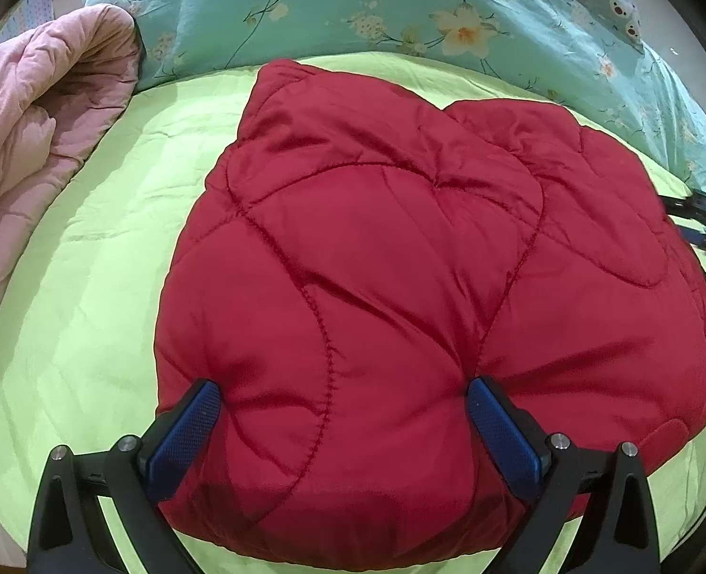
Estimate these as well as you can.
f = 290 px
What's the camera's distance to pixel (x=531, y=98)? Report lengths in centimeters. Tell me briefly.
The z-distance from the camera to pixel (x=531, y=98) is 35.0cm.

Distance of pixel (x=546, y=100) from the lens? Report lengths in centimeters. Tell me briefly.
Pixel (x=546, y=100) sits 34.8cm from the camera.

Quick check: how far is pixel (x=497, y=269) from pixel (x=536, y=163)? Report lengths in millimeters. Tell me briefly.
Pixel (x=497, y=269) and pixel (x=536, y=163) are 87mm apart.

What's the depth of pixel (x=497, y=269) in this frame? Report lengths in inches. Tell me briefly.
The camera sees pixel (x=497, y=269) at a depth of 4.5in.

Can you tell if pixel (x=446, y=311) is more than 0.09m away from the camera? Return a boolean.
True

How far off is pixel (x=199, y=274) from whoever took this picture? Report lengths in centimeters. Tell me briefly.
Pixel (x=199, y=274) is at a depth of 10.8cm.

